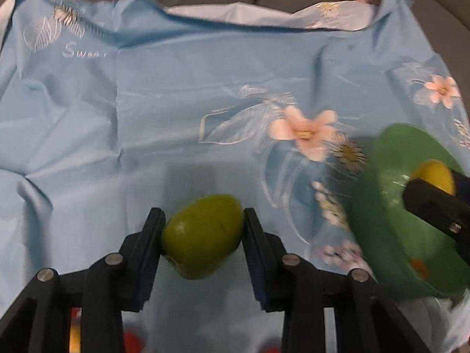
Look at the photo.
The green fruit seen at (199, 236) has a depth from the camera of 9.2 centimeters.
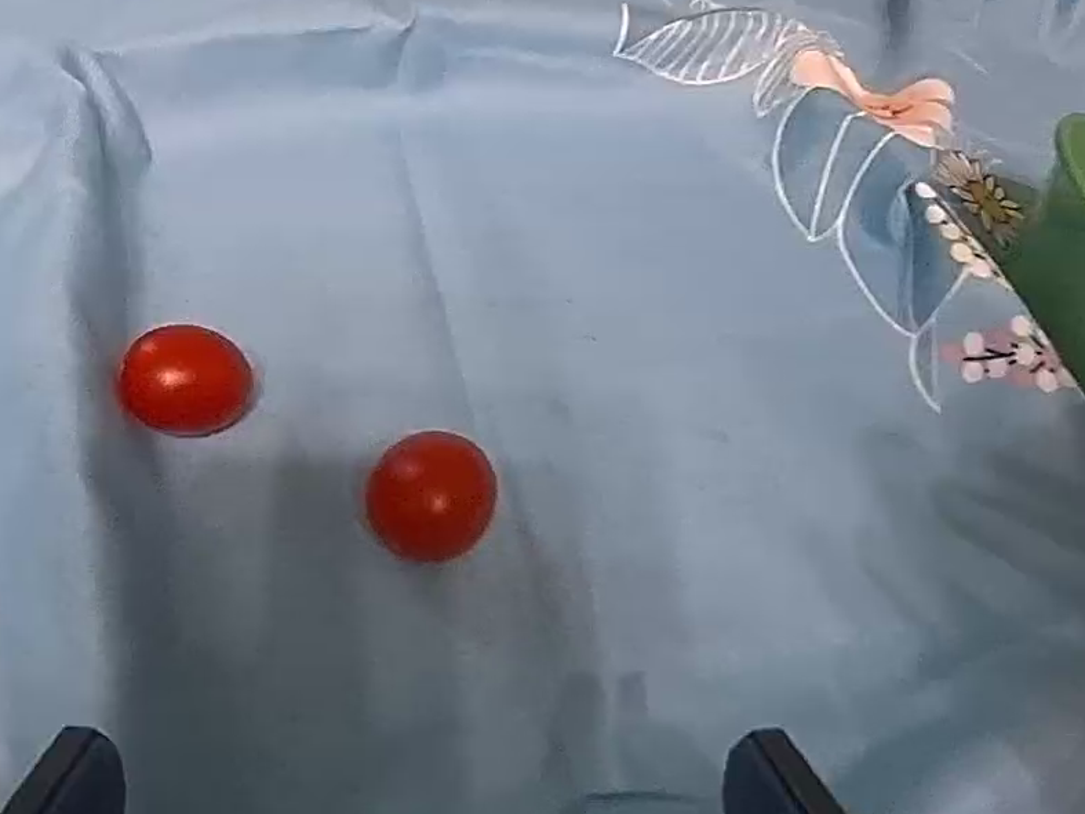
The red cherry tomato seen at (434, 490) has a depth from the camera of 17.2 centimeters.
